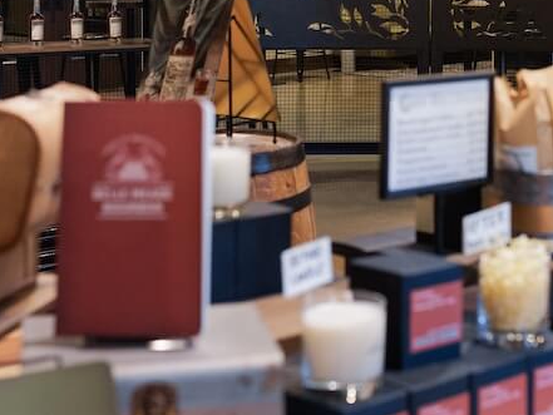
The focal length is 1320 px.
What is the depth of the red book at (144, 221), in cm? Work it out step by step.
Endpoints: (138, 100), (130, 342)
Actual size ≈ 28.3 cm
Size in the image = √((138 − 130)² + (342 − 100)²) = 242 px
Distance = focal length × actual size / size in the image = 1320 × 28.3 / 242 = 154.4 cm
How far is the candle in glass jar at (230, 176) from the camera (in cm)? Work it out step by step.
Endpoints: (227, 142), (226, 210)
Actual size ≈ 10.1 cm
Size in the image = √((227 − 226)² + (210 − 142)²) = 68 px
Distance = focal length × actual size / size in the image = 1320 × 10.1 / 68 = 196.1 cm
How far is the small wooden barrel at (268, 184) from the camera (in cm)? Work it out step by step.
Endpoints: (254, 131), (312, 240)
Actual size ≈ 32.9 cm
Size in the image = √((312 − 254)² + (240 − 131)²) = 123 px
Distance = focal length × actual size / size in the image = 1320 × 32.9 / 123 = 353.1 cm
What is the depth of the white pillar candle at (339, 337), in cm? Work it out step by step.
Endpoints: (343, 299), (343, 387)
Actual size ≈ 11.0 cm
Size in the image = 387 − 299 = 88 px
Distance = focal length × actual size / size in the image = 1320 × 11.0 / 88 = 165.0 cm
